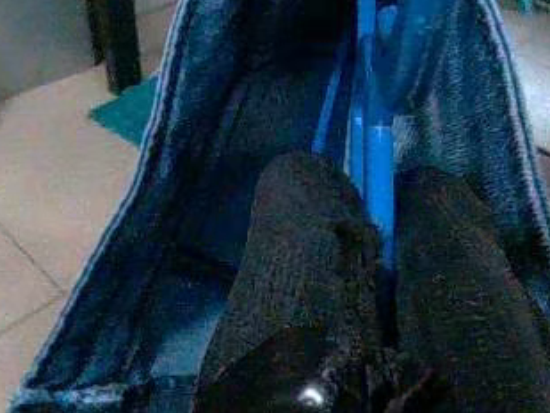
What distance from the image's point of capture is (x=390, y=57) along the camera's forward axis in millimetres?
83

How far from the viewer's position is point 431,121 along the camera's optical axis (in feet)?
0.386

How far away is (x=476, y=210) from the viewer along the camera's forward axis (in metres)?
0.085

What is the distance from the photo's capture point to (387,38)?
0.084 metres

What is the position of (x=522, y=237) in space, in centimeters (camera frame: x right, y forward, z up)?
(3.6, 10.6, -0.4)

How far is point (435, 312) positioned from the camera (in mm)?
70

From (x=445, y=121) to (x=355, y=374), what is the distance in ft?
0.208

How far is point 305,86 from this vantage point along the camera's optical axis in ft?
0.555

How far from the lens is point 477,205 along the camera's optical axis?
8.7 centimetres

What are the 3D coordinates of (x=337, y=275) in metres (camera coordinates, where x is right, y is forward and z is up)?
(0.006, 0.069, -0.006)

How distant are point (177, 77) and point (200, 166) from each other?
0.025 m

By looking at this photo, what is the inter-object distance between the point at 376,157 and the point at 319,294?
29 mm

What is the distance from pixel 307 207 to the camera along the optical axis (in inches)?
3.08

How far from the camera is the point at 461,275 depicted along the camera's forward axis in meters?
0.073

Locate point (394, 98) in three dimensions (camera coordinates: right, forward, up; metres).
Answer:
(0.015, 0.088, 0.013)
